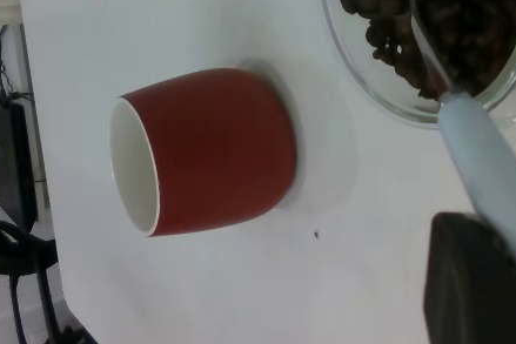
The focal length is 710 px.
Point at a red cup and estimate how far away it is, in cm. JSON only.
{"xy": [202, 142], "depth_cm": 37.9}
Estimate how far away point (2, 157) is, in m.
1.542
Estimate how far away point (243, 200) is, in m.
0.395
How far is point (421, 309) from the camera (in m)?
0.338
